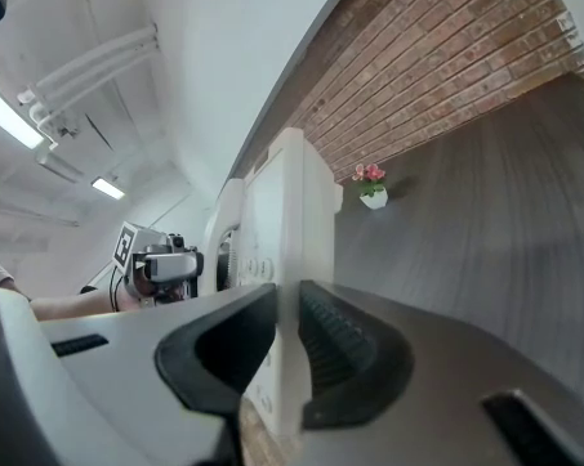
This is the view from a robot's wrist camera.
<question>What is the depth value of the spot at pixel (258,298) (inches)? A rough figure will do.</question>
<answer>Roughly 4 inches from the viewpoint.</answer>
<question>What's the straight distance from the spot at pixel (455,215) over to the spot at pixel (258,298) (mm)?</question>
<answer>Straight line: 458 millimetres.</answer>
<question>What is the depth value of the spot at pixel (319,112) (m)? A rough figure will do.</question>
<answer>0.92 metres or so.</answer>
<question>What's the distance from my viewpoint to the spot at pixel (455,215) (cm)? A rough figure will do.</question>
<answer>Maybe 36 centimetres.</answer>
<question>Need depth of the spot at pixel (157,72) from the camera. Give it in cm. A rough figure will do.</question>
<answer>141 centimetres.</answer>
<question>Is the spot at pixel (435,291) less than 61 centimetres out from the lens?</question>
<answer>yes</answer>
